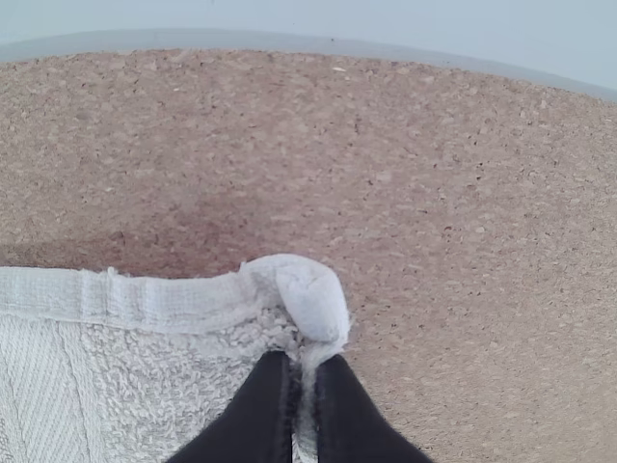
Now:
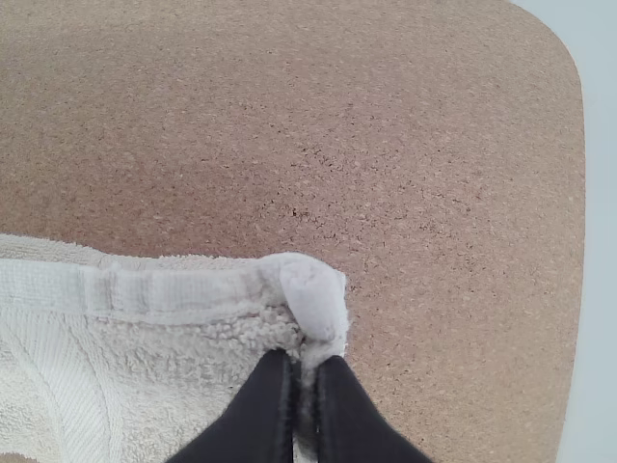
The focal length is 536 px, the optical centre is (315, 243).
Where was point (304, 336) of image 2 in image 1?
moved
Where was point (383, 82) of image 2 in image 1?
[439, 406]
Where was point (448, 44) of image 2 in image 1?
[567, 274]
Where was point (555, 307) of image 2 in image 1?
out of view
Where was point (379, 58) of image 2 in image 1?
[433, 356]
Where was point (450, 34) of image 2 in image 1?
[573, 244]
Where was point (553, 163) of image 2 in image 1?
out of view
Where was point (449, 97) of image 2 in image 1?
[551, 392]
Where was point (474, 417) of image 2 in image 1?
out of view
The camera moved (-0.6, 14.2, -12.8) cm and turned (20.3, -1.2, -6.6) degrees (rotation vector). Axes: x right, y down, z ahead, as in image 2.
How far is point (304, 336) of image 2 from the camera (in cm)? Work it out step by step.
Match in image 1: it moved, so can't triangulate
Depth by eye ≈ 9.8 cm
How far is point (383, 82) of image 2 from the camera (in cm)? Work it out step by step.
Match in image 1: (439, 406)
Lens distortion: too large to triangulate
Depth by eye ≈ 21.6 cm
